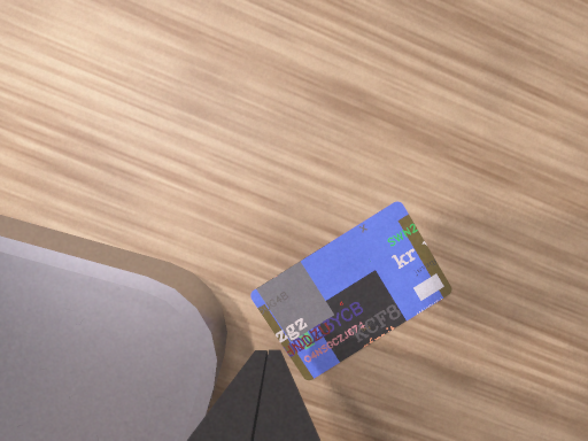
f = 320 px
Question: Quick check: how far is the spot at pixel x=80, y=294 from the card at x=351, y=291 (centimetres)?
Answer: approx 12.7 cm

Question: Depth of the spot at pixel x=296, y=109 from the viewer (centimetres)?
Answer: Depth: 14.9 cm.

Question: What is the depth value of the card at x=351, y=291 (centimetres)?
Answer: The camera is 15.7 cm from the card at x=351, y=291.

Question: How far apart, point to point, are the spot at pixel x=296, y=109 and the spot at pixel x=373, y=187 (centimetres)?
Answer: Best guess: 5.2 cm.

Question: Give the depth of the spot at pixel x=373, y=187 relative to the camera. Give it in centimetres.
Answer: It's roughly 15.4 cm from the lens.

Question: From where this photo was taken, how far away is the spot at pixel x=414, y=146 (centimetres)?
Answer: 15.3 cm, roughly.

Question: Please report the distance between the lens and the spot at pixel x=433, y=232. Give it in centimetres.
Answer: Estimated at 15.7 cm.

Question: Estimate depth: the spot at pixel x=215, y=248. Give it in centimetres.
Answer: Roughly 15.3 cm.

